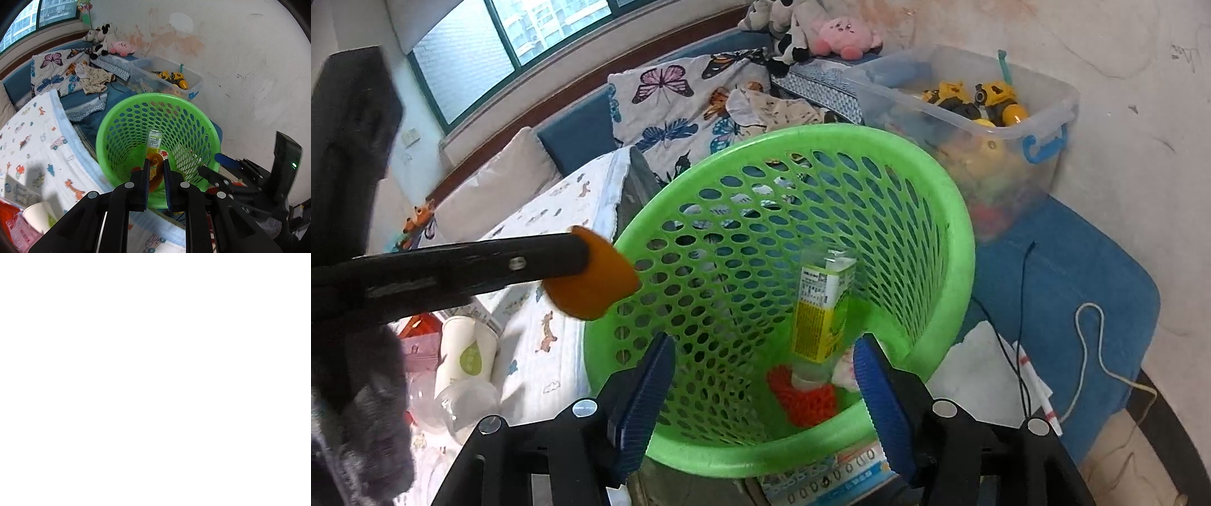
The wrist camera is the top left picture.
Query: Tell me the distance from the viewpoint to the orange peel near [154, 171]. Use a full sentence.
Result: The distance between the lens and the orange peel near [154, 171] is 4.7 inches.
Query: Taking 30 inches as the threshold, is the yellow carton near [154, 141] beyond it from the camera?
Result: no
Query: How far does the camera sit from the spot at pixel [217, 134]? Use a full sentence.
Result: Looking through the camera, the spot at pixel [217, 134] is about 10.3 inches away.
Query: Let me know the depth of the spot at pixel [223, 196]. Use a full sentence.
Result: Measured from the camera, the spot at pixel [223, 196] is 2.4 inches away.
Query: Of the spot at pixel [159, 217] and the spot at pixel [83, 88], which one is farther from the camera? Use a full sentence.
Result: Between the spot at pixel [83, 88] and the spot at pixel [159, 217], the greater distance from the camera belongs to the spot at pixel [83, 88].
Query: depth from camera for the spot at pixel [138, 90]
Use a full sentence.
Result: The camera is separated from the spot at pixel [138, 90] by 29.6 inches.
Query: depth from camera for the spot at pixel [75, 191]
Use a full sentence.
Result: From where the picture was taken, the spot at pixel [75, 191] is about 6.5 inches away.
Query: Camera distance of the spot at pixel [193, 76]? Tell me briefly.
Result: The depth of the spot at pixel [193, 76] is 28.5 inches.
